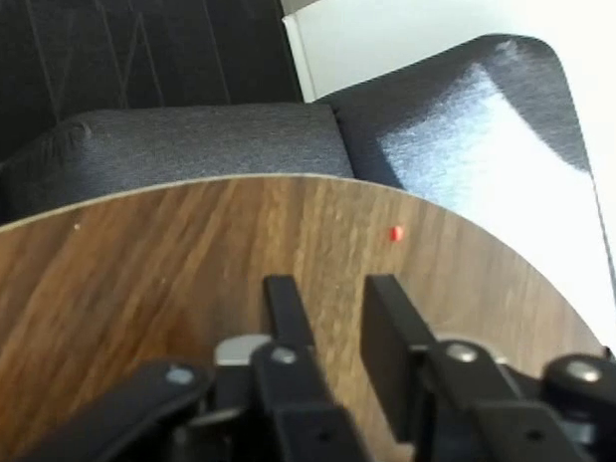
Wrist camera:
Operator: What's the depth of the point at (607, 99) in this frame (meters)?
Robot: I'd say 1.597 m.
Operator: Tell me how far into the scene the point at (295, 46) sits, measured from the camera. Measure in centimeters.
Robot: Looks like 195.5 cm.
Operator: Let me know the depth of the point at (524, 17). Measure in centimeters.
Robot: Around 164.3 cm.
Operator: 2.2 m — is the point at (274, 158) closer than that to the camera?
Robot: yes
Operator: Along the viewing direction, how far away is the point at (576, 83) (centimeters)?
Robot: Roughly 161.7 cm.
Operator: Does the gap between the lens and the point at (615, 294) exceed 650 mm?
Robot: yes
